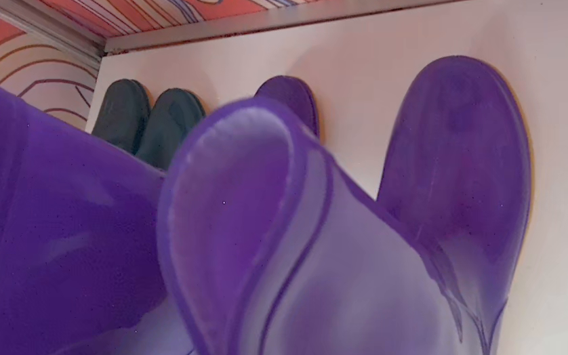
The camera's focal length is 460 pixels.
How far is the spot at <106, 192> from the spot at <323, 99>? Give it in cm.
24.4 cm.

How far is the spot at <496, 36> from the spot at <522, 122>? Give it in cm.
7.2 cm.

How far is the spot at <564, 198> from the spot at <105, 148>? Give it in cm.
30.1 cm.

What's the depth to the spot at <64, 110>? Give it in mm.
676 mm.

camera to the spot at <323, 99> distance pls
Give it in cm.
43.8 cm.

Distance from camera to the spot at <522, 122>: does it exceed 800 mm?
No.

